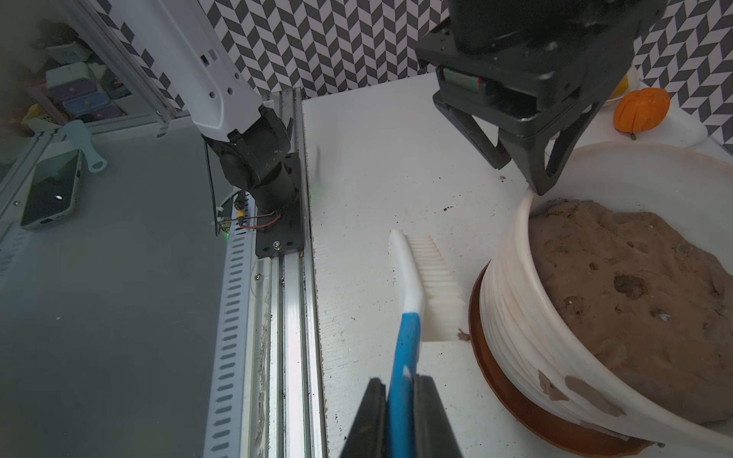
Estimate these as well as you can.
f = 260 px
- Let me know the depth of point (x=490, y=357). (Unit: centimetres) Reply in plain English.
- Point (x=490, y=357) sits about 27.6 cm away.
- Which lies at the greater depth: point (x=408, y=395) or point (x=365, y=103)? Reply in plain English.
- Point (x=365, y=103) is deeper.
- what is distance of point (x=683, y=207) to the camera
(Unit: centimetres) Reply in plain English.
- Approximately 21.5 cm.
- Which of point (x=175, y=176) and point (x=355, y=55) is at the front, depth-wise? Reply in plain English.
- The closer one is point (x=175, y=176).
